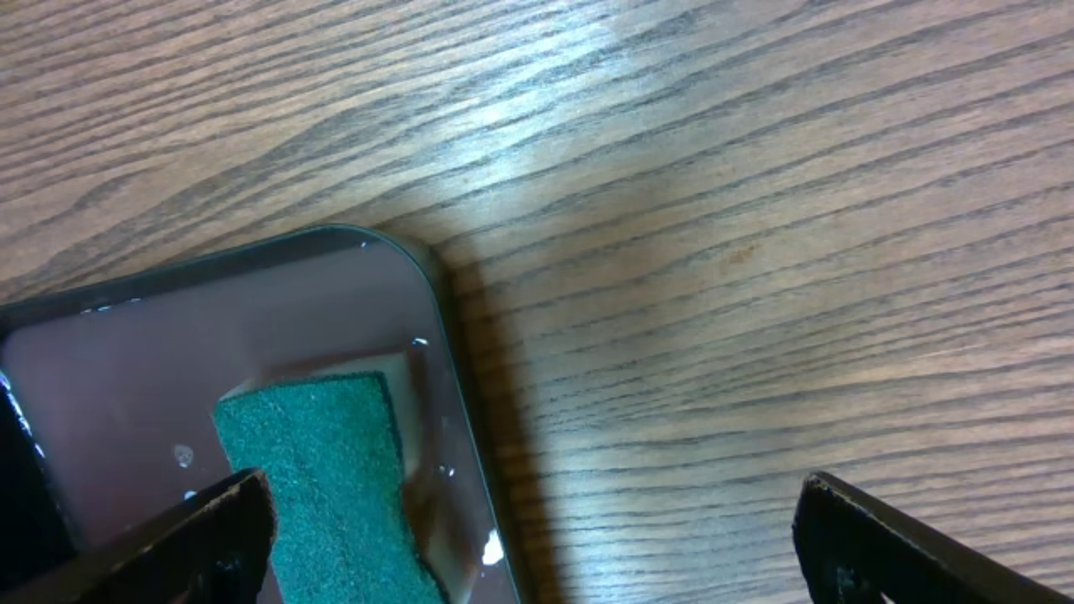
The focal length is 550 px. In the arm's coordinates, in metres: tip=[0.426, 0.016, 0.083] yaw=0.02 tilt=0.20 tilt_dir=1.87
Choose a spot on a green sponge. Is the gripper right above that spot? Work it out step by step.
Green sponge: pixel (307, 430)
Spot straight below the gripper: (548, 342)
Gap right in the image ≈ -0.069 m
Gap up in the image ≈ -0.019 m
Image right, in the arm's axes = (cos(yaw), sin(yaw)) = (cos(0.02), sin(0.02)) = (1.000, 0.020)
Image up, in the arm's axes = (-sin(yaw), cos(yaw)) = (-0.020, 1.000)
Move = gap right × image right + gap up × image up = -0.069 × (1.000, 0.020) + (-0.019) × (-0.020, 1.000) = (-0.069, -0.020) m
New position = tip + move = (0.426, 0.016) + (-0.069, -0.020) = (0.357, -0.004) m
Distance to move = √((-0.069)² + (-0.020)²) = 0.072 m
Lined up (within 0.02 m)? 0.072 ≥ 0.02, so no
